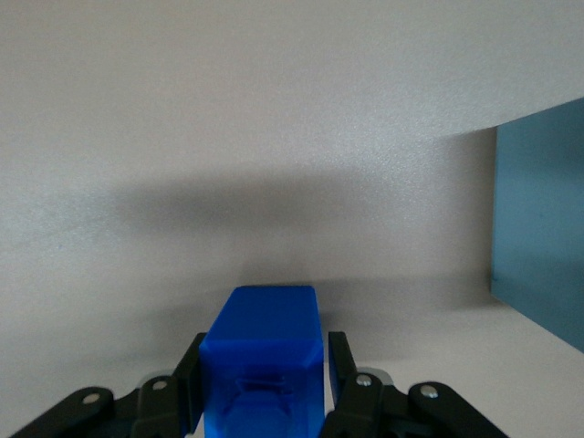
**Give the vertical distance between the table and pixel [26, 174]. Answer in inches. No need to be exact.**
0 inches

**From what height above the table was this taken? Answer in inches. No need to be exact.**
8 inches

